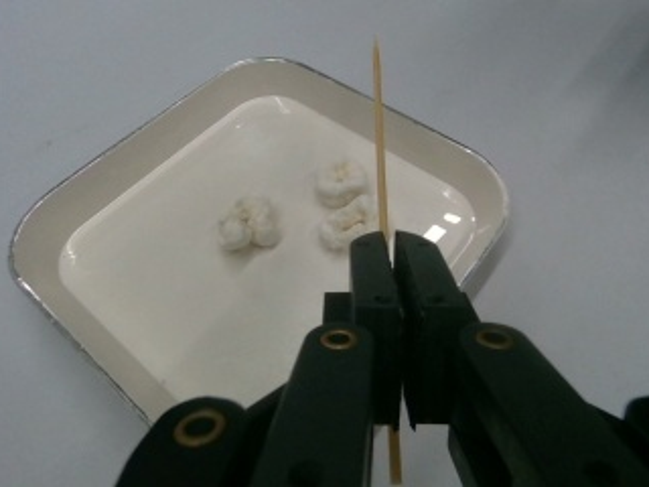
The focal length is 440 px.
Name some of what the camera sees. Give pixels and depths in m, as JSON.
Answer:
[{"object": "white square tray", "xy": [118, 193], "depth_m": 0.198}]

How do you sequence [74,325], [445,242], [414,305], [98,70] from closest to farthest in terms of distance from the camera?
[414,305] < [74,325] < [445,242] < [98,70]

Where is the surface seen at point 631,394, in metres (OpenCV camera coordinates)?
(0.103, 0.051, 0.142)

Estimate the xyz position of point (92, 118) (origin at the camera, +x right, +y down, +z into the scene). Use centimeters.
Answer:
(-11.9, -6.4, 23.1)

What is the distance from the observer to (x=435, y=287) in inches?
3.14

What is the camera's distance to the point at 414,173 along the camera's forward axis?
19.5cm

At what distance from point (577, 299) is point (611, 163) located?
75 millimetres

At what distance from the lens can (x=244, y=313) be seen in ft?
0.543

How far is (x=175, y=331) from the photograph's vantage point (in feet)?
0.537

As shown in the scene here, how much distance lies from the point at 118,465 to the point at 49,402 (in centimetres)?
3.5

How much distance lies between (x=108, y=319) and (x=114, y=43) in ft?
0.597

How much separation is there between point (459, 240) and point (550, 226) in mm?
40

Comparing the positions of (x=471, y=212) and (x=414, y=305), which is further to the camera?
(x=471, y=212)

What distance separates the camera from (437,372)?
7.4 centimetres

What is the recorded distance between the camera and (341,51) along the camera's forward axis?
0.818ft

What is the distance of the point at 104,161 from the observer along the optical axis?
0.190 m

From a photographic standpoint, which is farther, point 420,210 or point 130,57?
point 130,57

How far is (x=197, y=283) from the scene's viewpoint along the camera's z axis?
0.570 feet
